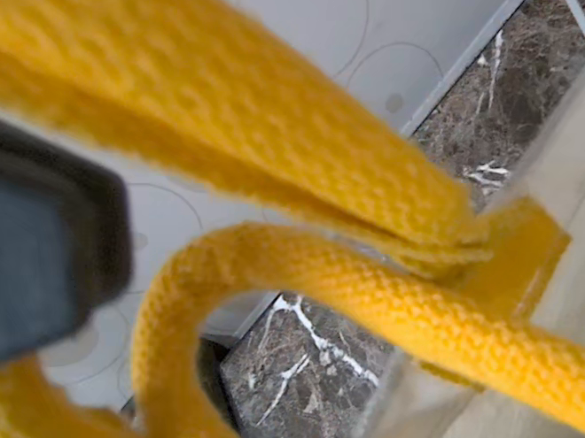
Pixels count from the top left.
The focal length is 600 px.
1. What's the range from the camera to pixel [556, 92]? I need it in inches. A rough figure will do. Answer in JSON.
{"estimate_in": 16}
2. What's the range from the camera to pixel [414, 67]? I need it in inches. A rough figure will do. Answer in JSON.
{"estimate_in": 21}
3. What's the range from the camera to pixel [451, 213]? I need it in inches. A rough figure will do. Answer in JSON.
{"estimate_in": 3}
